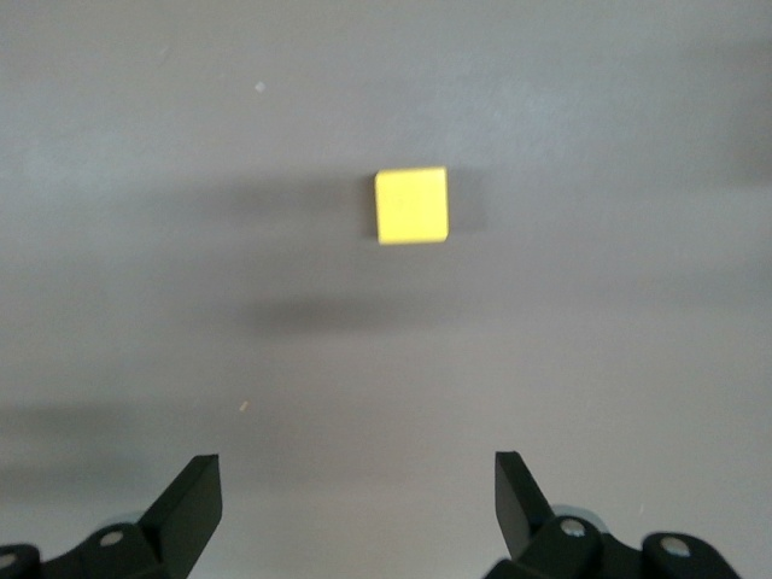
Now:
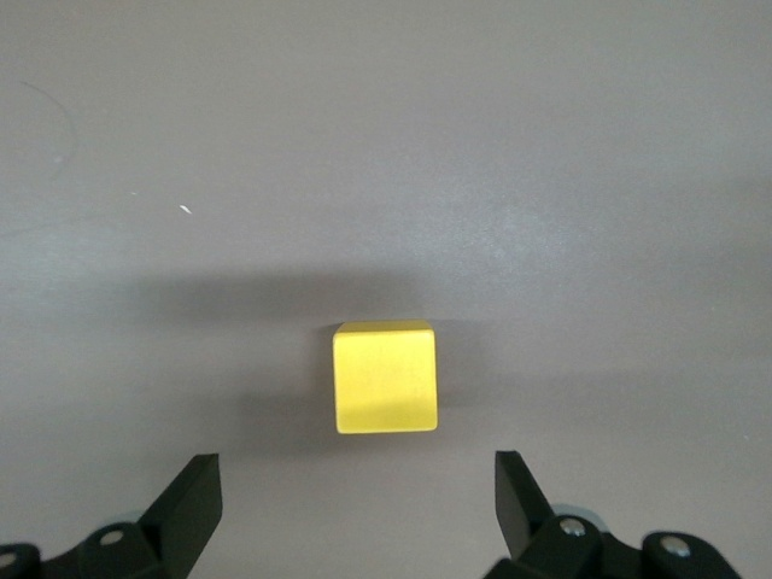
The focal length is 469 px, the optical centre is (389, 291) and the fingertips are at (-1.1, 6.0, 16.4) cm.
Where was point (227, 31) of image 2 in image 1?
out of view
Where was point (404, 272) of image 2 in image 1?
[424, 131]
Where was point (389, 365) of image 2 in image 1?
[414, 194]
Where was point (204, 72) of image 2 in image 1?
out of view
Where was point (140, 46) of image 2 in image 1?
out of view
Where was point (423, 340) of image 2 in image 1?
[438, 176]
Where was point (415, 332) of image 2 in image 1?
[432, 170]
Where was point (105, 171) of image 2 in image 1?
[197, 59]
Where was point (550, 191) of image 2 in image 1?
[539, 61]
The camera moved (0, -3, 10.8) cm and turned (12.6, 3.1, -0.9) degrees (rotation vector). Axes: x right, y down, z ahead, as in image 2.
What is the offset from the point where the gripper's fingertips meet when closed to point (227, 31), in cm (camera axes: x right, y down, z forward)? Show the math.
Match in image 1: out of view, so can't triangulate
Depth by eye: about 26.4 cm
Right of the camera: about -9.2 cm
Down from the camera: about -14.8 cm
Offset = (right, down, depth) - fingertips = (-9.2, -14.8, 26.4) - (-1.1, 6.0, 16.4) = (-8.1, -20.8, 10.0) cm
Is that point where the fingertips would close? no
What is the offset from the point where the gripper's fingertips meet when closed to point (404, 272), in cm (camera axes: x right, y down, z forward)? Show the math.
Match in image 1: (424, 131)
Lens distortion: small
With the camera's turn undone = (424, 131) rotated by (-12.6, -3.1, 0.9) degrees = (399, 240)
Disparity in y = 240 - 272 = -32 px
Pixels from centre = 240 - 291 = -51 px
Depth = (focal length * move down - pixels from centre * move ahead) / disparity = (469 * (-3) - (-51) * 10.8) / (-32) = (-1407 - (-550.8)) / (-32) = -856.2 / (-32) = 26.8 cm
Right of the camera = (x - centre x) * depth / focal length = (404 - 389) * 26.8 / 469 = 0.9 cm
Down from the camera = (y - centre y) * depth / focal length = (272 - 291) * 26.8 / 469 = -1.1 cm
Offset = (right, down, depth) - fingertips = (0.9, -1.1, 26.8) - (-1.1, 6.0, 16.4) = (2.0, -7.1, 10.4) cm
Is that point where the fingertips would close? no
